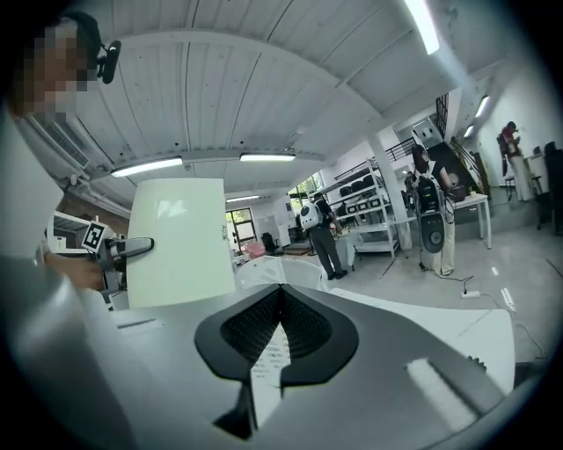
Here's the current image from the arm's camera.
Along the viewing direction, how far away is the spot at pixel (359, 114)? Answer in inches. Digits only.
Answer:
81.5
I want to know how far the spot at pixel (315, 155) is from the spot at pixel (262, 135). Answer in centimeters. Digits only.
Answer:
181.2
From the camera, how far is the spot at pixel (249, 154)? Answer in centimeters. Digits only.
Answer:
220.2
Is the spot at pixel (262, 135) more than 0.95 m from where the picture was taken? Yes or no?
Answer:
yes
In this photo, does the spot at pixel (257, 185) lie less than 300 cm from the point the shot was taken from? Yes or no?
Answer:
no
